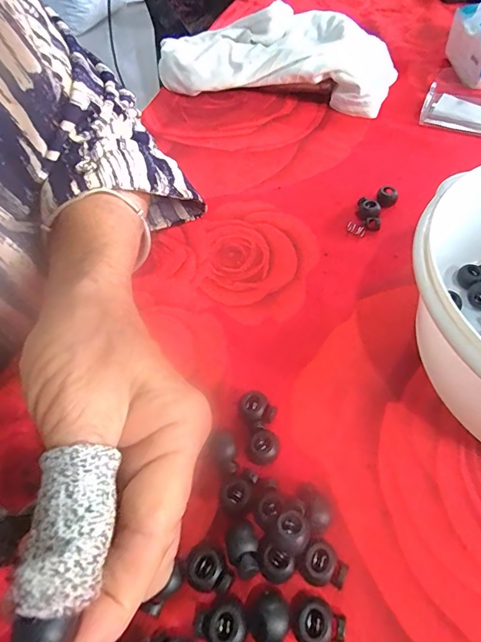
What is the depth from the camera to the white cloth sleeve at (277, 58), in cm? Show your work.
Edges: (161, 45), (397, 75)
Real size parallel to the image plane ≈ 24.5 cm
Apparent size = √((397 − 161)² + (75 − 45)²) = 238 px
Focal length ≈ 410 px
Distance = focal length × real size ÷ apparent size = 410 × 24.5 ÷ 238 = 42.2 cm
